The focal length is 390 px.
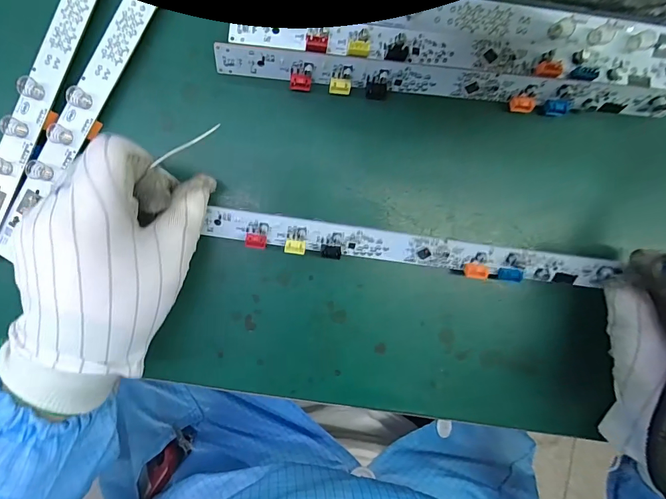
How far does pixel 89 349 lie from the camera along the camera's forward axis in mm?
169

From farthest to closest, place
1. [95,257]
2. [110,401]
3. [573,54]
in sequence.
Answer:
[573,54]
[110,401]
[95,257]

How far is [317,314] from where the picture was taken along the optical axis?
0.844 feet

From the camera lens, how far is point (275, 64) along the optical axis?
23.3 cm

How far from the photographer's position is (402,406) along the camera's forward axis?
10.50 inches

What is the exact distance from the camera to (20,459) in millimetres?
167

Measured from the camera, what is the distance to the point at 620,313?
0.251m

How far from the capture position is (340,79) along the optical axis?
0.240 m

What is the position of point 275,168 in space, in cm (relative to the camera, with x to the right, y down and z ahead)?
(-3.8, -5.3, 24.8)

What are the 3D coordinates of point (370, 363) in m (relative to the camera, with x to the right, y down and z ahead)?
(0.024, 0.076, 0.263)

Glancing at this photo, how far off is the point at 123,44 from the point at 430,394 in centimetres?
29.7

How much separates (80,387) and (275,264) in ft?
0.416

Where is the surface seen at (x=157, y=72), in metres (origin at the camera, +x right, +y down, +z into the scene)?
(-0.110, -0.110, 0.229)

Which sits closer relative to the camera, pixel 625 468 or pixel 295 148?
pixel 295 148

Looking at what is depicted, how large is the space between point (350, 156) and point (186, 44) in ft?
0.406

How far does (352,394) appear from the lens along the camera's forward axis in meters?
0.262

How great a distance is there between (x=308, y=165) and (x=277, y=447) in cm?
22.3

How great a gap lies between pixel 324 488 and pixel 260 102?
0.762 ft

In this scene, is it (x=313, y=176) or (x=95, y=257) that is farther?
(x=313, y=176)

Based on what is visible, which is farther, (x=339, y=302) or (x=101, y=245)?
(x=339, y=302)

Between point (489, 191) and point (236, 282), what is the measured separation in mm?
180

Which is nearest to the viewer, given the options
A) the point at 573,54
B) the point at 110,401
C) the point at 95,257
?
the point at 95,257

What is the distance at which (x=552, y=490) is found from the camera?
1.100 meters
